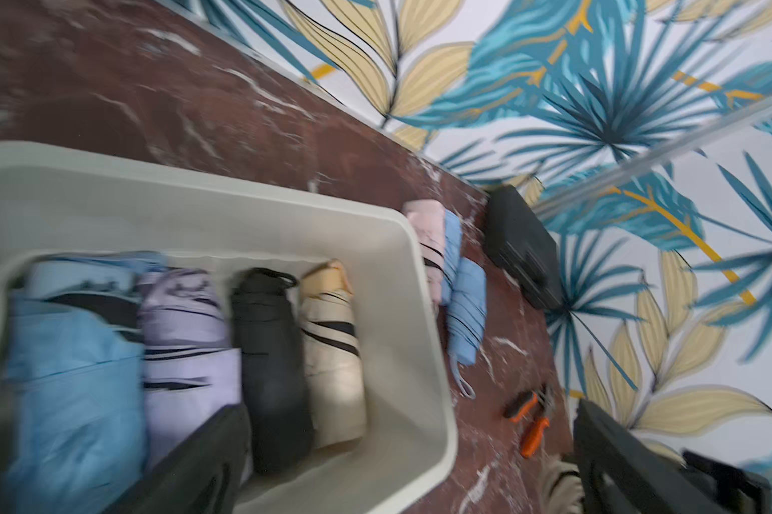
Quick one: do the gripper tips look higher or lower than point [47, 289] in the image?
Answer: The gripper tips are lower in the image.
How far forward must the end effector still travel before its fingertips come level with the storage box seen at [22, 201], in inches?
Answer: Estimated 3.9 in.
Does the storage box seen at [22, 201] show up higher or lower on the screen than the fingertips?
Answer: The storage box seen at [22, 201] is higher in the picture.
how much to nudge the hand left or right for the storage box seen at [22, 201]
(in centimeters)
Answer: Roughly 20.1 cm to the left.
